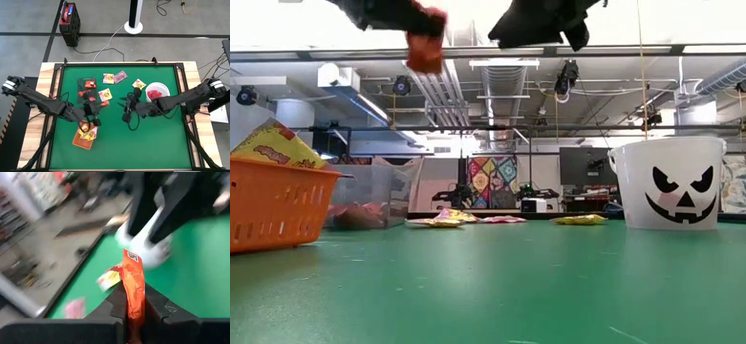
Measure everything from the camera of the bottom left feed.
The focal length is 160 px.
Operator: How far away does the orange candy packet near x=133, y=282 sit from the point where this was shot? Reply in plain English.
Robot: Around 0.09 m.
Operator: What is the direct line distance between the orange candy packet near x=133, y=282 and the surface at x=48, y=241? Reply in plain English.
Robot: Around 4.08 m.
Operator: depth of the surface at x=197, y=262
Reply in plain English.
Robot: I'd estimate 0.40 m.
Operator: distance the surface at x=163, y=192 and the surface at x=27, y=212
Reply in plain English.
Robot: The distance is about 6.22 m.
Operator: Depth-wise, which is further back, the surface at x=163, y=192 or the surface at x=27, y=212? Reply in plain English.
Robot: The surface at x=27, y=212 is the farther one.
